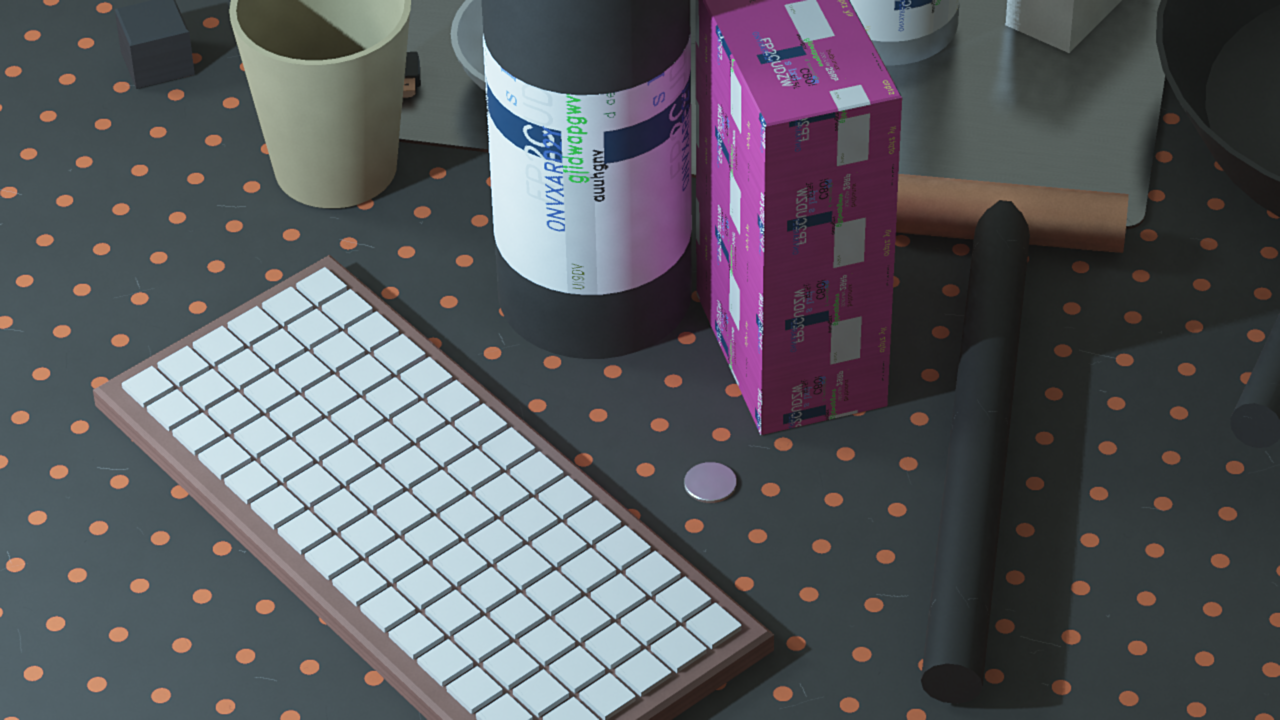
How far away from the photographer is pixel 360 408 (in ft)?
5.232

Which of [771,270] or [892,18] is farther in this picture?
[892,18]

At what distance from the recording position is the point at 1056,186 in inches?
67.37

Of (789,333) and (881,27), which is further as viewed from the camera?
(881,27)

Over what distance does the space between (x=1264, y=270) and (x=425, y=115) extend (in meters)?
0.401

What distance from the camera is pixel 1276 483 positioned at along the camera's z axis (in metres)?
1.580

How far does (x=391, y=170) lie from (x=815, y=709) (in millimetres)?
368

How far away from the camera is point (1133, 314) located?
1654 millimetres

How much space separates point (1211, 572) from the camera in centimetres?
154.4

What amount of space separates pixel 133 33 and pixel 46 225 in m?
0.112

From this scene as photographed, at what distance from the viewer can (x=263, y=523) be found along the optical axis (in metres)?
1.552

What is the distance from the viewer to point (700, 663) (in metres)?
1.494

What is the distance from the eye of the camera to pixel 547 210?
158.0 centimetres

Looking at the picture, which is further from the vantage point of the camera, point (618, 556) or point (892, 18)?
point (892, 18)

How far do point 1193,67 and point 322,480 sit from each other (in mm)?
477

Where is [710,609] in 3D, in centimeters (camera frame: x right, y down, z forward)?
(2.9, 10.2, 151.1)

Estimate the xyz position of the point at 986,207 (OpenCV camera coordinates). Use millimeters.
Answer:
(157, -69, 1667)
